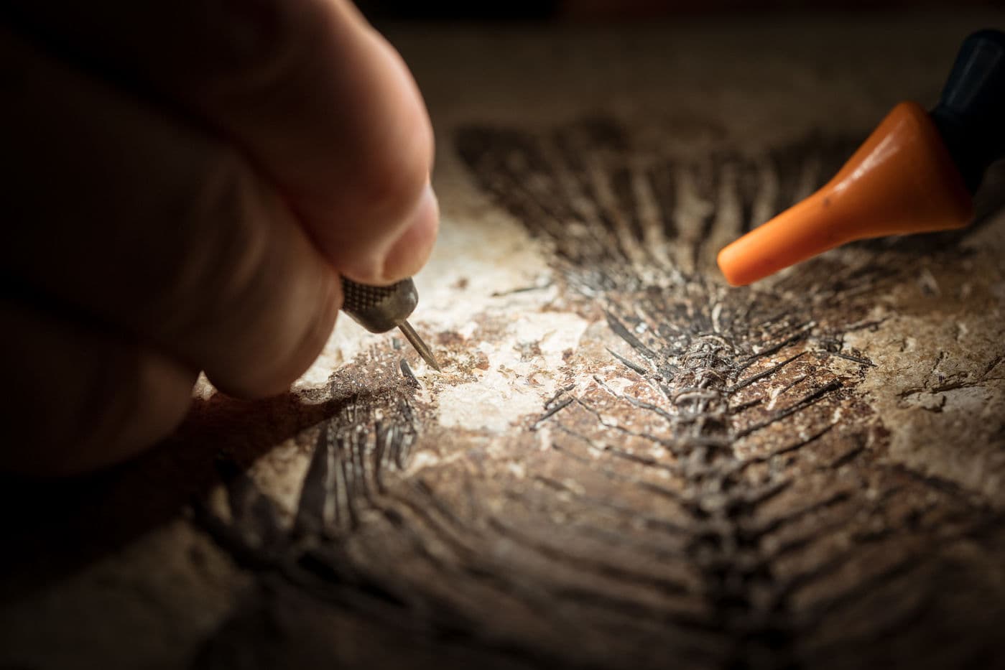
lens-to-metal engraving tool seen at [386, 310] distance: 14.4 centimetres
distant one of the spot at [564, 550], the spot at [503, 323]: The spot at [503, 323]
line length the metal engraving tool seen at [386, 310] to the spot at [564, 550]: 4.6 centimetres
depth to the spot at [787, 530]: 12.3 centimetres
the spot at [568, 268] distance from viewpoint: 18.5 centimetres
